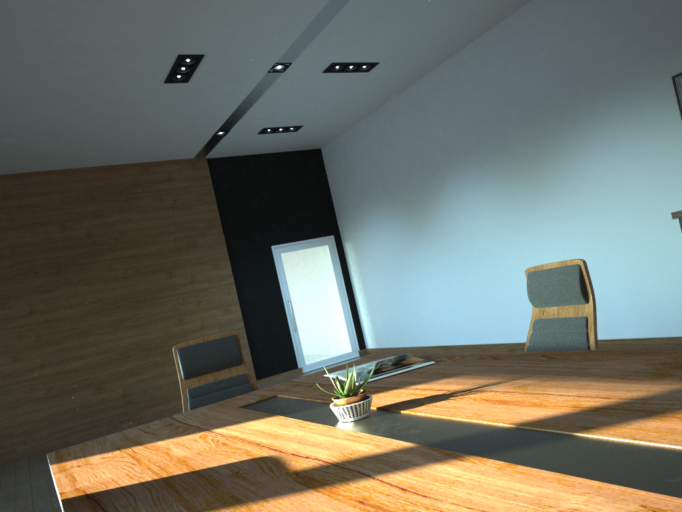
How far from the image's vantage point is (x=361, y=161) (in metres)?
9.41

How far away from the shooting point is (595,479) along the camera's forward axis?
1.05 metres

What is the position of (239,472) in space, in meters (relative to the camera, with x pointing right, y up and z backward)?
(-0.28, -0.52, -1.61)

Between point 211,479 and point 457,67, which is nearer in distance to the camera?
point 211,479

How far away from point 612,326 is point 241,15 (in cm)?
467

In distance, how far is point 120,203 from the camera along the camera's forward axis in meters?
8.58

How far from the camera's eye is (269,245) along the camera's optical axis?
9.74 m

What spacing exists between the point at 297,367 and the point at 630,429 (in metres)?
8.64

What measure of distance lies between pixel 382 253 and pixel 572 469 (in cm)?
831

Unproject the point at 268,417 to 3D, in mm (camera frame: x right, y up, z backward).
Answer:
(-283, -524, -2314)

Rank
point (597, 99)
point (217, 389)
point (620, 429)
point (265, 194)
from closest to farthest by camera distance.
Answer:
point (620, 429) → point (217, 389) → point (597, 99) → point (265, 194)

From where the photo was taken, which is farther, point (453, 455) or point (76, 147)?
point (76, 147)

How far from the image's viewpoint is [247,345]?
9249 mm

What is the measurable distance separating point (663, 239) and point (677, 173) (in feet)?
2.00

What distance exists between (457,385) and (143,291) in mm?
7286

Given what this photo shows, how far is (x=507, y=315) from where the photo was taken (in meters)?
7.31

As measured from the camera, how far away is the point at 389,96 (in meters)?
8.31

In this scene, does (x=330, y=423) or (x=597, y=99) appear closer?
(x=330, y=423)

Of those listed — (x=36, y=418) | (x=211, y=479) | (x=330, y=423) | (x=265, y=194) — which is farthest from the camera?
(x=265, y=194)

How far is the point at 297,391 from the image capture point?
2801 millimetres

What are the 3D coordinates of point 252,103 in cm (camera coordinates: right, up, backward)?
(-111, 224, -734)

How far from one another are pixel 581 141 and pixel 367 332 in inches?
207

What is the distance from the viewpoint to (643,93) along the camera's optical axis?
533cm
